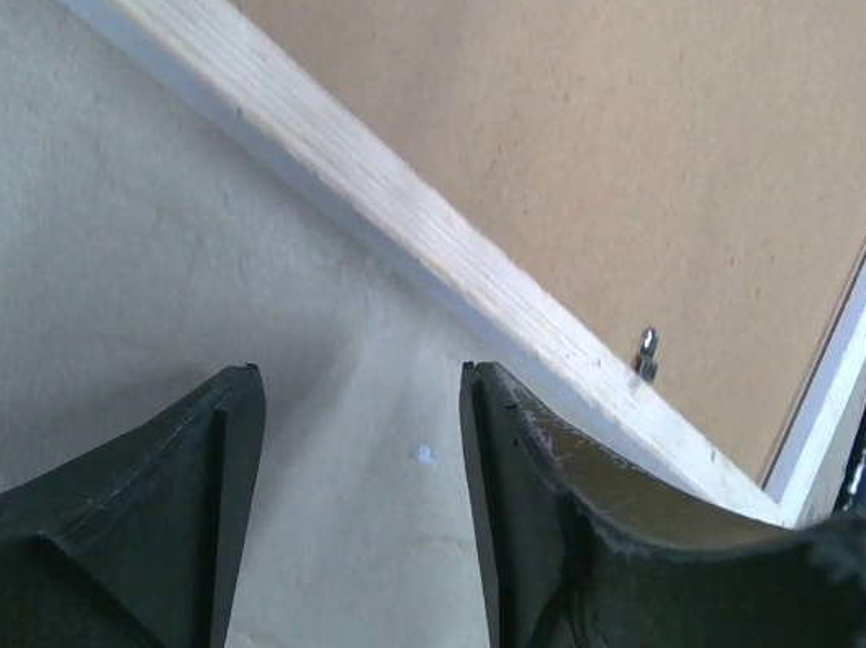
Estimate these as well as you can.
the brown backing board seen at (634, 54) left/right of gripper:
right
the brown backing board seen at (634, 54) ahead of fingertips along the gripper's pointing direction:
4 inches
